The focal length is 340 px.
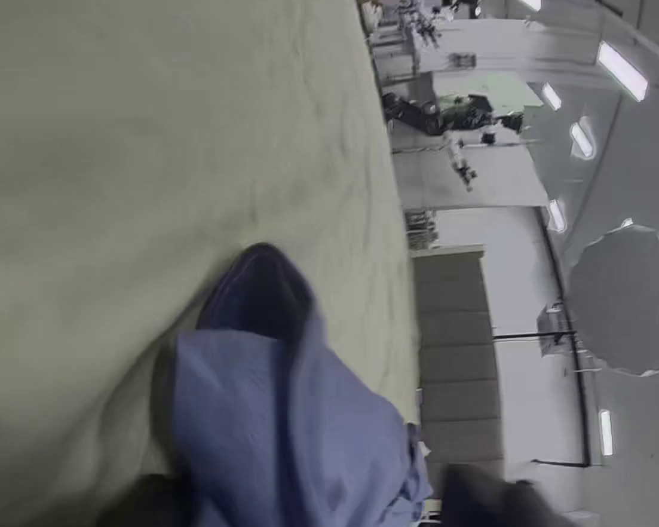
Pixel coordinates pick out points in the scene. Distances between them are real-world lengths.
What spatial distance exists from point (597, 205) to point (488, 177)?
6.345 m

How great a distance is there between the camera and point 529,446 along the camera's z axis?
546.2cm

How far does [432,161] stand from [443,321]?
2643 mm

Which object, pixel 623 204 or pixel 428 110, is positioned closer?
pixel 428 110

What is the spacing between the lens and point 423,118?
2663 mm

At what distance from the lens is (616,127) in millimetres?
5402

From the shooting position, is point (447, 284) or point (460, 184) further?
point (460, 184)

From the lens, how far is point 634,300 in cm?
130.9

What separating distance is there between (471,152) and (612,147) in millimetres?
5546

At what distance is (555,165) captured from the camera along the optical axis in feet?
26.277

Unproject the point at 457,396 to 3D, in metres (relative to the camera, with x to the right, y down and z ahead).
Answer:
(0.521, 0.525, 1.227)

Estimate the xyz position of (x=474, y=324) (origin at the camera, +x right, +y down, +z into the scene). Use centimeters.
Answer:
(63.7, 25.2, 138.0)

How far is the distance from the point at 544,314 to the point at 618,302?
6.199 metres

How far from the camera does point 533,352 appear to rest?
6495mm

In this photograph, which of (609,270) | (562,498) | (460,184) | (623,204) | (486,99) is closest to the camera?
(609,270)

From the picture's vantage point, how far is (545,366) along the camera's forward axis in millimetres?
6222

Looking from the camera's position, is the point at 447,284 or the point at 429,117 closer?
the point at 447,284

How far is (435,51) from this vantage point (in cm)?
514.9

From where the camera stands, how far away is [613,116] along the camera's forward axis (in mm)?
5379

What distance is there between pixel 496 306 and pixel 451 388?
6.638 meters

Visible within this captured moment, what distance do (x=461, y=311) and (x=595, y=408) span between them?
6937 mm

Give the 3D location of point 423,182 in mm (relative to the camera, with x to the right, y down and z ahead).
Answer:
(957, -861, 3401)

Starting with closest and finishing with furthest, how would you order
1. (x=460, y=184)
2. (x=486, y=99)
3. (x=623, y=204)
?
(x=486, y=99) < (x=460, y=184) < (x=623, y=204)
